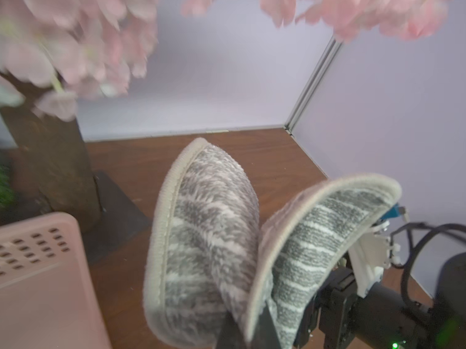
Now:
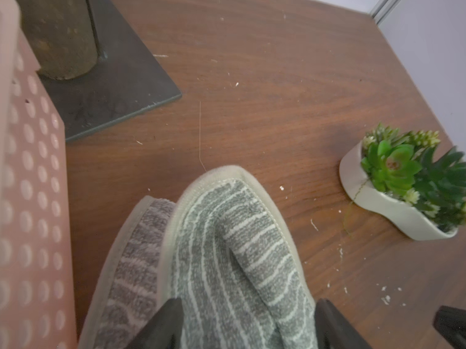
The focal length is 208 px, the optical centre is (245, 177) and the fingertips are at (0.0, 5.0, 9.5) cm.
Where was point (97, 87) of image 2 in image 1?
[100, 231]
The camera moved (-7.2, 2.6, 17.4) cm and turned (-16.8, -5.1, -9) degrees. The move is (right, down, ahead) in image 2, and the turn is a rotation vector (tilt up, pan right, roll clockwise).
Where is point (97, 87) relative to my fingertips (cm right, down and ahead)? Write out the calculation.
Match in image 1: (100, 231)
Lens distortion: small, but non-square pixels can throw off triangulation
Estimated depth ~ 20.3 cm
Right of the camera ~ -14.5 cm
Down from the camera ~ -8.3 cm
Offset = (right, down, depth) - fingertips = (-14.5, -8.3, 20.3) - (0.0, 5.0, 9.5) = (-14.5, -13.3, 10.8) cm
Would closing now pinch that exact spot? no
